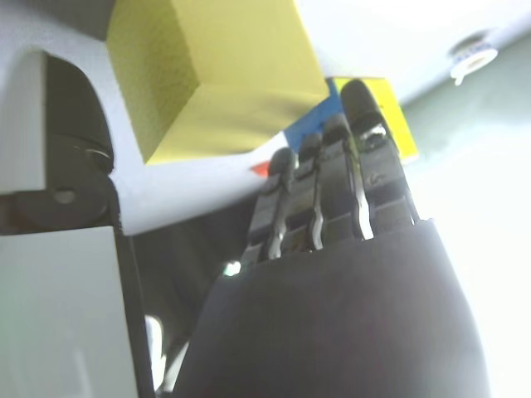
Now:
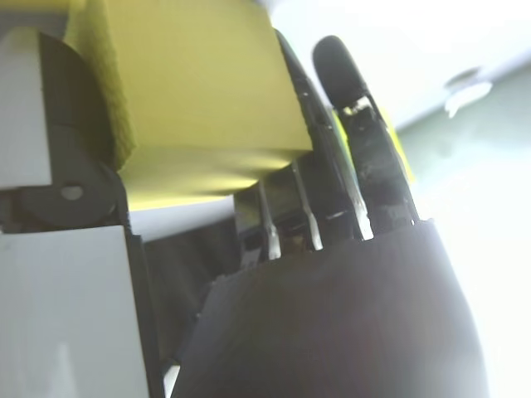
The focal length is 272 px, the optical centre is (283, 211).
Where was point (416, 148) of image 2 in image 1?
[421, 125]
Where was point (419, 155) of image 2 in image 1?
[424, 133]
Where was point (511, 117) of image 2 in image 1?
[518, 85]
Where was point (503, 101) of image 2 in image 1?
[509, 69]
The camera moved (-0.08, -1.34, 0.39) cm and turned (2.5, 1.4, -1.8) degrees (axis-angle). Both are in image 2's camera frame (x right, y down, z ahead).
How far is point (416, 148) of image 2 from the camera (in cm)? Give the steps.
Same point in image 1: (421, 125)
Lens distortion: small
Without the rotation = (421, 125) rotated by (-2.5, -1.4, 1.8) degrees = (413, 143)
Shift in y = 143 - 148 = -5 px, too small to triangulate
Estimated depth ~ 42.5 cm
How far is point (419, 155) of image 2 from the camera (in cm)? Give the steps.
Same point in image 1: (424, 133)
Lens distortion: small
Without the rotation = (424, 133) rotated by (-2.5, -1.4, 1.8) degrees = (416, 151)
Shift in y = 151 - 155 = -4 px, too small to triangulate
Estimated depth ~ 42.5 cm
